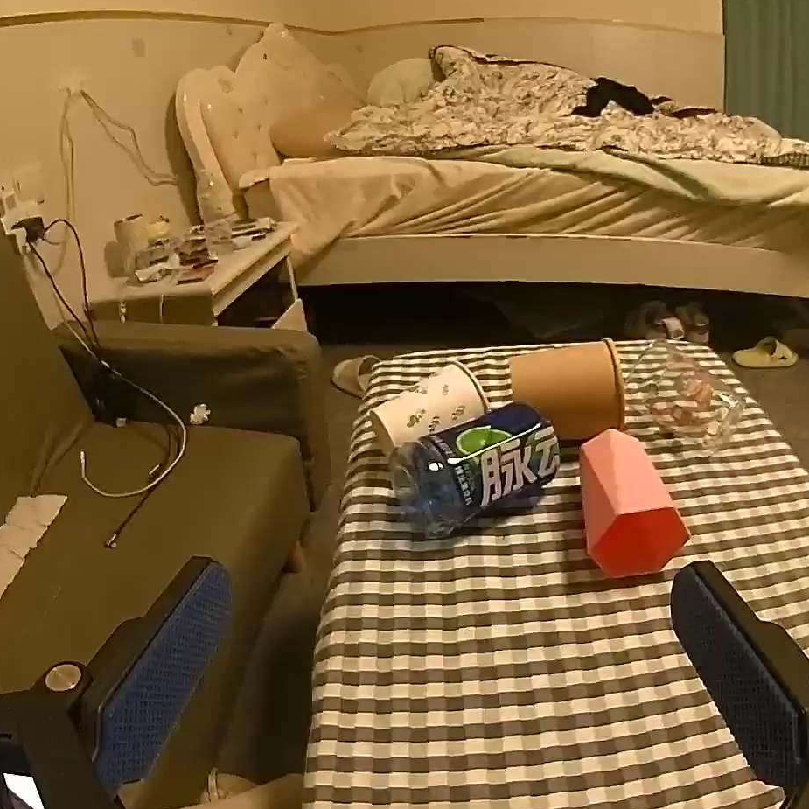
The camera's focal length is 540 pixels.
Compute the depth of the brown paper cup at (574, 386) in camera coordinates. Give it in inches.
About 16.2 inches.
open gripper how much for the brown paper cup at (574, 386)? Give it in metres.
About 0.081 metres.
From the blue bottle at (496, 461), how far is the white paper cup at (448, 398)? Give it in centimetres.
About 7.8 centimetres.
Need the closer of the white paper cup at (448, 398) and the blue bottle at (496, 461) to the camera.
The blue bottle.
